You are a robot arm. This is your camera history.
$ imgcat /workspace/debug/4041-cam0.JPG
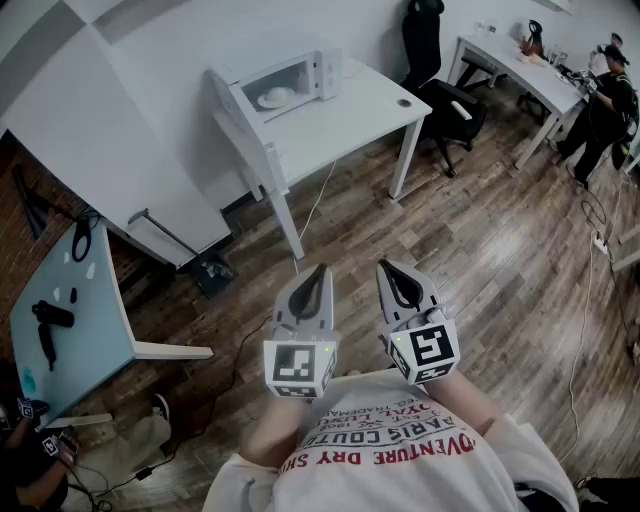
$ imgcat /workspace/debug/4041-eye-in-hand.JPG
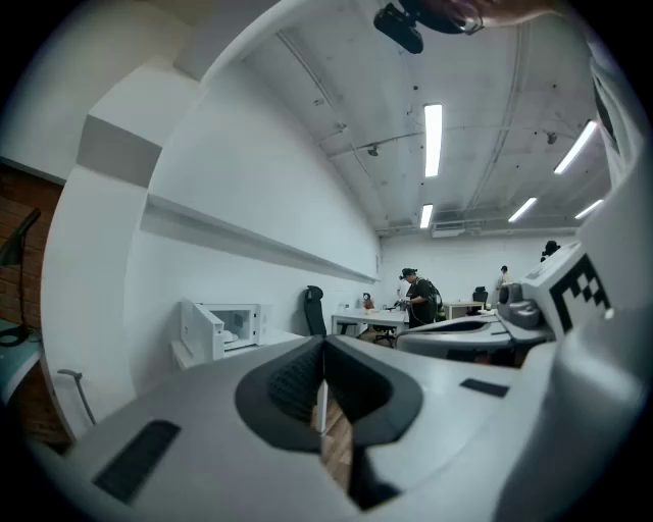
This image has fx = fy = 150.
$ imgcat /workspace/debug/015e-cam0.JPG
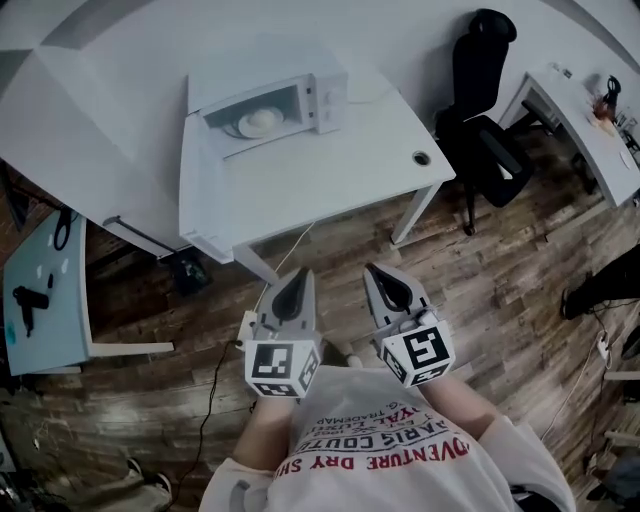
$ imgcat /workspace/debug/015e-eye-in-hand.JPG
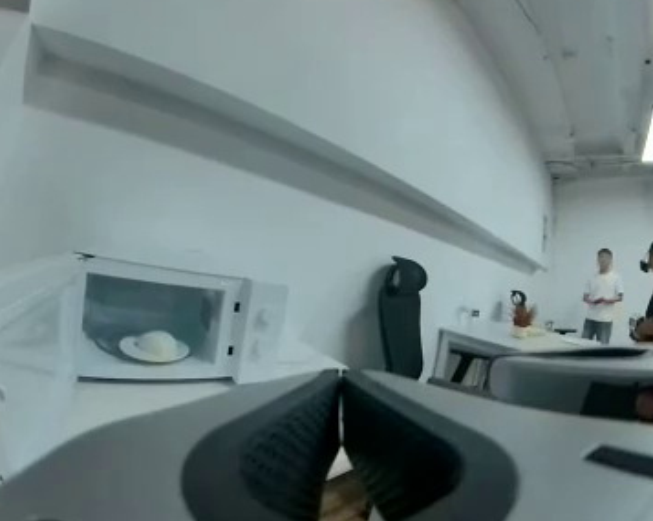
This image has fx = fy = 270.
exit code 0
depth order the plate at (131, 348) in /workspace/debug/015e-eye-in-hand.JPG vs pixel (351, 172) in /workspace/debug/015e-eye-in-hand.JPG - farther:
pixel (351, 172) in /workspace/debug/015e-eye-in-hand.JPG
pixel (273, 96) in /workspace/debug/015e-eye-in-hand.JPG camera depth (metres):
0.72
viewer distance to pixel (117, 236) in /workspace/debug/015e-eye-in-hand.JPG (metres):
0.66
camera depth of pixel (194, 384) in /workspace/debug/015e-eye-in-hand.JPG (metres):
0.56
